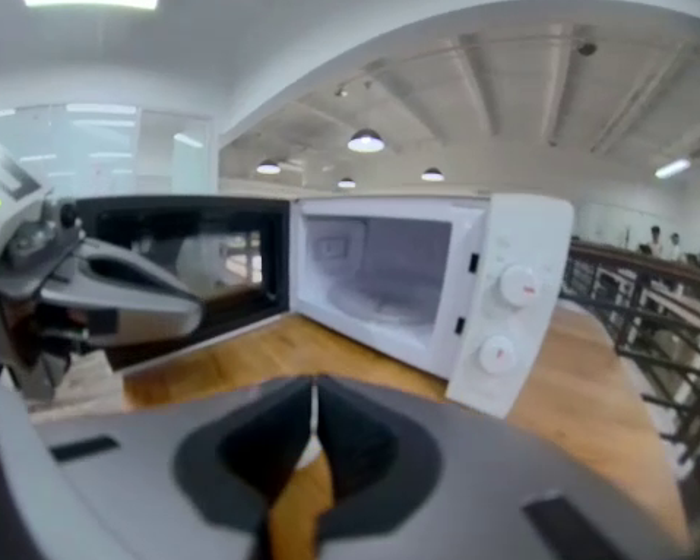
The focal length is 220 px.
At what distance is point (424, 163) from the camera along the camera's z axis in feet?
15.950

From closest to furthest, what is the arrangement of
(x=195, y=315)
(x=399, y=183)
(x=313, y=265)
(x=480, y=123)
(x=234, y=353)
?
(x=195, y=315), (x=234, y=353), (x=313, y=265), (x=480, y=123), (x=399, y=183)

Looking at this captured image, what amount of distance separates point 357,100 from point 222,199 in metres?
4.432

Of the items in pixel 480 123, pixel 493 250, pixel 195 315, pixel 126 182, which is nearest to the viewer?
pixel 195 315

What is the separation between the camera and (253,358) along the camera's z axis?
1.035ft

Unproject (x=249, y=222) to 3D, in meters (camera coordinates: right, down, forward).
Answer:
(-0.171, -0.098, 0.341)

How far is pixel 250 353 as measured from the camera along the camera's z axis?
0.328 metres

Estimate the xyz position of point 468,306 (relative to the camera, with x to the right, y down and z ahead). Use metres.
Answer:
(0.144, 0.032, 0.258)

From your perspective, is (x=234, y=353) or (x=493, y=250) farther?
(x=234, y=353)

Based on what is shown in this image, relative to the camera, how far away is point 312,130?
14.518 feet

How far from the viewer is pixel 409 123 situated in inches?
158.99

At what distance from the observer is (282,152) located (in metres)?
4.767

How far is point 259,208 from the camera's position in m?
0.346

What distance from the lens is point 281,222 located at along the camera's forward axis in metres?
0.391

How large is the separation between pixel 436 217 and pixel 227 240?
1.021 ft

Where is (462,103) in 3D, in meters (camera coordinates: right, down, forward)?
(2.167, -3.135, 3.178)

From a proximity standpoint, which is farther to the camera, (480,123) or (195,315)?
(480,123)

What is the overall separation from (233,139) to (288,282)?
10.418 feet

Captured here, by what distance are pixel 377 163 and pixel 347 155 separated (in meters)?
0.811

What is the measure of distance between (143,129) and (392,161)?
203.47 inches

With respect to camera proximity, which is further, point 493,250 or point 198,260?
point 198,260

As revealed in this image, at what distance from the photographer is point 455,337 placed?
0.898 feet

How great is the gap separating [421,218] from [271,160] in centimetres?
545.7
